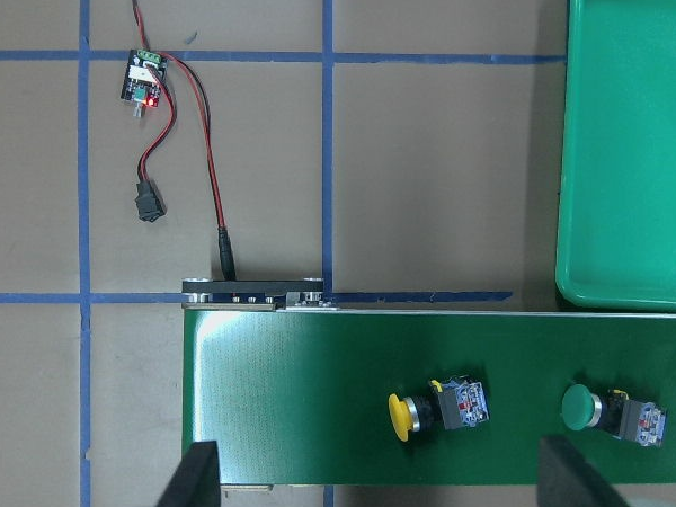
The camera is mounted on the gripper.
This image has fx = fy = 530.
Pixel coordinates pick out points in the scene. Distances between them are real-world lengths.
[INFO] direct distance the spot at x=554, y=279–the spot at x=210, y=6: 16.3 in
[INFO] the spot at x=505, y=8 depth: 19.4 in
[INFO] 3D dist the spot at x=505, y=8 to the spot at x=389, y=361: 13.5 in
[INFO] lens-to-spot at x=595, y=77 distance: 19.7 in
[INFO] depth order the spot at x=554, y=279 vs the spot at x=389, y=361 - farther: the spot at x=554, y=279
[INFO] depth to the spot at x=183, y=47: 19.2 in
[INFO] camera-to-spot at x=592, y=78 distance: 19.7 in
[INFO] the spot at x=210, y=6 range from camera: 19.1 in
